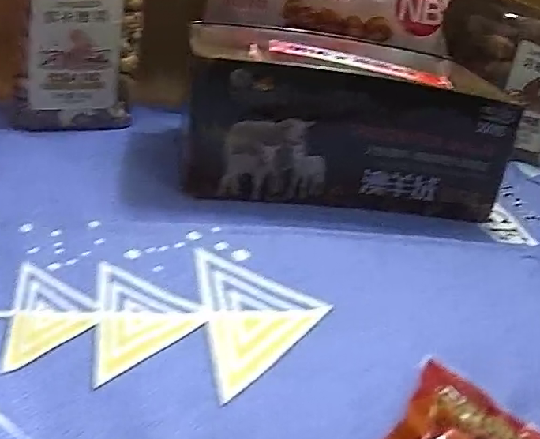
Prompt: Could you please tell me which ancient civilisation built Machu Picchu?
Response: The Inca civilisation.

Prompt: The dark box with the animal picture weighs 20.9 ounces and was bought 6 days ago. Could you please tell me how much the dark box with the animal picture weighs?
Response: The dark box weighs 20.9 ounces.

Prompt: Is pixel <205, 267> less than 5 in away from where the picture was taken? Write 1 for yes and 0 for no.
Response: 0

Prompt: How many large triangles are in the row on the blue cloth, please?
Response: There are three large triangles in the row.

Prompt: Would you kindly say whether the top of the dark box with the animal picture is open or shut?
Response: The top of the dark box is open.

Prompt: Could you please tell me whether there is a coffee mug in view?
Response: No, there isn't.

